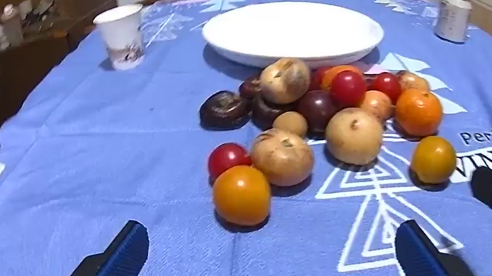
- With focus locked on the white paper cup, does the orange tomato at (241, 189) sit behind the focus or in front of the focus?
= in front of the focus
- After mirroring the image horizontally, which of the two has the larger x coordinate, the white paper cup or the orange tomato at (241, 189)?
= the white paper cup
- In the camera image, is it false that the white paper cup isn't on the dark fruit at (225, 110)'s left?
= yes
